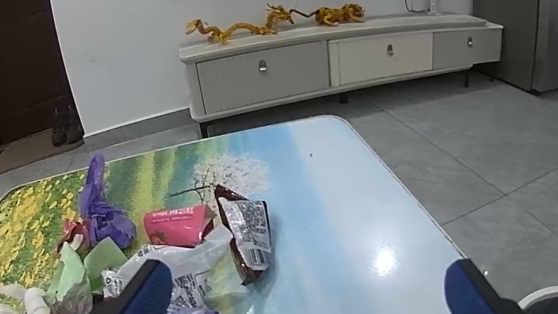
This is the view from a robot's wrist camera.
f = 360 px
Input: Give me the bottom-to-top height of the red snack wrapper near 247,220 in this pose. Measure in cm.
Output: 3.5 cm
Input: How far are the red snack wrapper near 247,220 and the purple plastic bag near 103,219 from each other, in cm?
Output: 15.2 cm
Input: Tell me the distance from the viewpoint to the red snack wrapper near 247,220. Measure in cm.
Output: 30.3 cm
